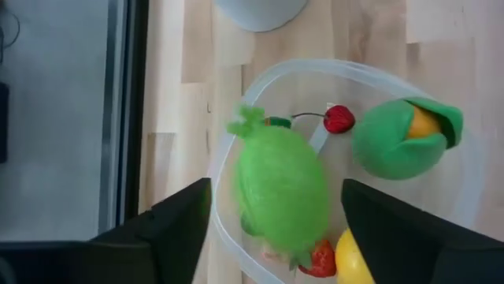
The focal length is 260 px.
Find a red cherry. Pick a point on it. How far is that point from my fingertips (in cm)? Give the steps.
Where the fingertips would meet: at (277, 189), depth ≈ 11.0 cm
Red cherry: at (339, 119), depth ≈ 24.9 cm
Ahead = object depth - fingertip depth = 24.9 - 11.0 = 13.9 cm
Right of the fingertips ≈ 7.3 cm
Down from the fingertips ≈ -4.3 cm
Straight-line distance = sqrt(ahead^2 + right^2 + down^2) = sqrt(13.9^2 + 7.3^2 + (-4.3)^2) = 16.3 cm
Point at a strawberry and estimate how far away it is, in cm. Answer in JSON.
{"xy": [320, 259], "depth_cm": 23.5}
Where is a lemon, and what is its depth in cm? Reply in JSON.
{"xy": [355, 260], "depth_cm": 21.1}
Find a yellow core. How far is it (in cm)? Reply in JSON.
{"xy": [424, 124], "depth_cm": 15.9}
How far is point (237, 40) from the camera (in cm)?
33.1
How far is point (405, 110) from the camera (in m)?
0.168
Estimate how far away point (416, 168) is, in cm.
17.0
